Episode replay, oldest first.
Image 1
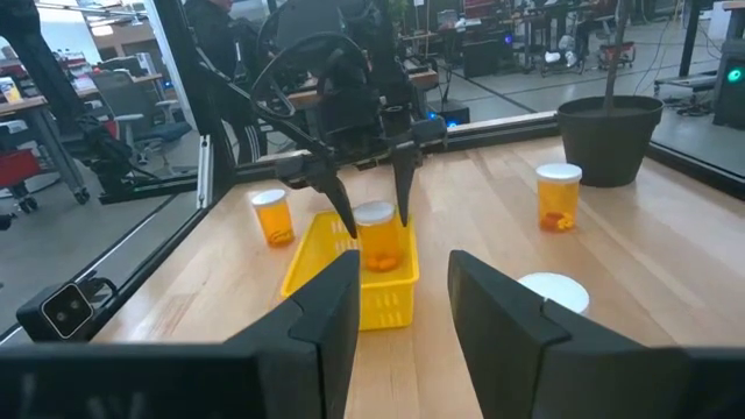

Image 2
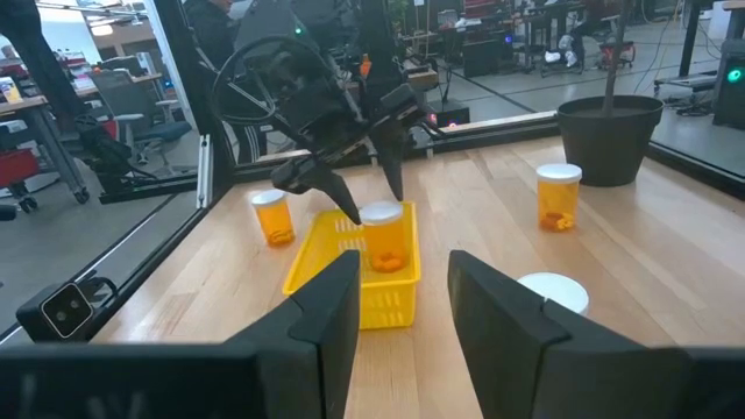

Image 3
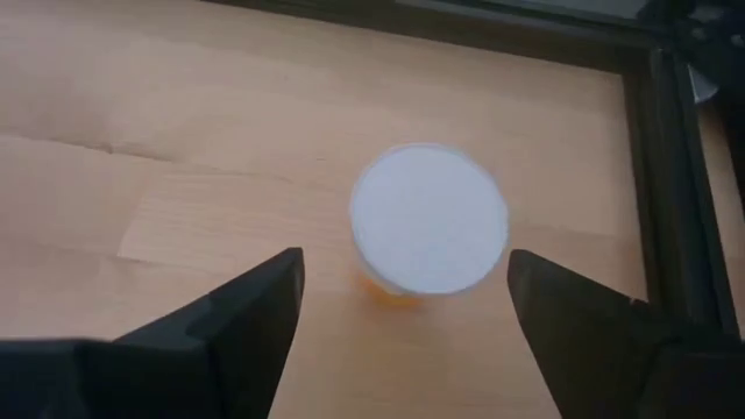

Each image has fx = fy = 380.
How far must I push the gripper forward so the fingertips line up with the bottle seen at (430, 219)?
0.9 centimeters.

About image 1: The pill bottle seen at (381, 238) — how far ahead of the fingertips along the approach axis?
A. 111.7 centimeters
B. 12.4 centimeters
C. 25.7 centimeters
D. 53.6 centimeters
C

